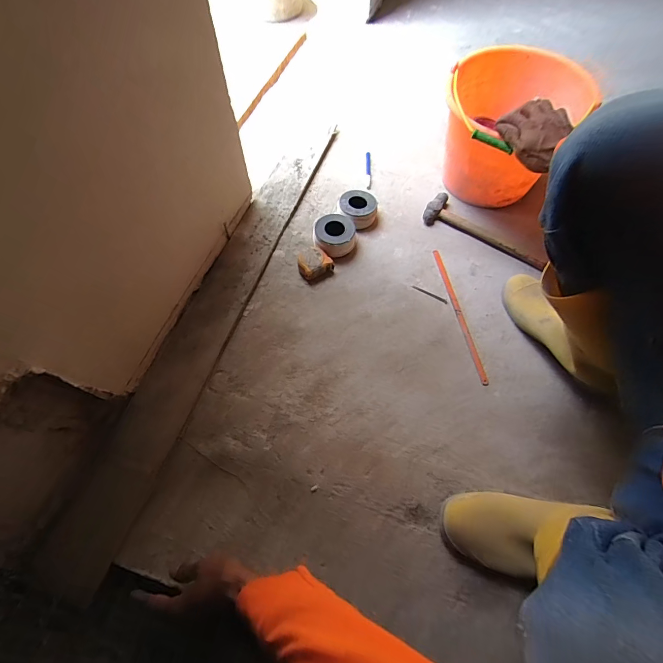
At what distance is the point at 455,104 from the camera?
68.5 cm

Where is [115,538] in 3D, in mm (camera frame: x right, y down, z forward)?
(-318, 304, 536)

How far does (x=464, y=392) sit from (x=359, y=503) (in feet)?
0.85

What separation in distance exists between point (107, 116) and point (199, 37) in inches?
9.12

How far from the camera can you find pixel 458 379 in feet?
2.14

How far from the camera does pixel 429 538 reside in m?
0.54

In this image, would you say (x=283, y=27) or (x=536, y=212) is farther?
(x=283, y=27)

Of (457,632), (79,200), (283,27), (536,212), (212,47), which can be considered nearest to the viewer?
(457,632)

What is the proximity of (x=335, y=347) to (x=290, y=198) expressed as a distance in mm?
388

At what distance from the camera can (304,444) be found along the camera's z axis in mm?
597

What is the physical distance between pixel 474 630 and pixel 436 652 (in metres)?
0.06

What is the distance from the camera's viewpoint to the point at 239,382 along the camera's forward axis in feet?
2.12

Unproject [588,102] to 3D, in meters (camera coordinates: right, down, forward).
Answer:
(0.516, -0.461, 0.733)

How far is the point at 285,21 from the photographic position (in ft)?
4.29

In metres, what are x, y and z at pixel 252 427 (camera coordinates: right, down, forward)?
(-0.133, 0.161, 0.611)

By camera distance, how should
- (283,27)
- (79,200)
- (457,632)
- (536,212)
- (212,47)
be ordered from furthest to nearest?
(283,27)
(536,212)
(79,200)
(212,47)
(457,632)

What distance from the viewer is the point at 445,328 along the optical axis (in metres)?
0.70

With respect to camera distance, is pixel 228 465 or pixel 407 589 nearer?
pixel 407 589

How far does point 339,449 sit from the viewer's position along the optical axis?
1.955 ft

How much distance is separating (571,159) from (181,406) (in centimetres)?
62.7

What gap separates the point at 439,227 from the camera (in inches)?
32.07

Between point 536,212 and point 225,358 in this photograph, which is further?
point 536,212

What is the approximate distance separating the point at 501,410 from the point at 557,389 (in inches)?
4.10
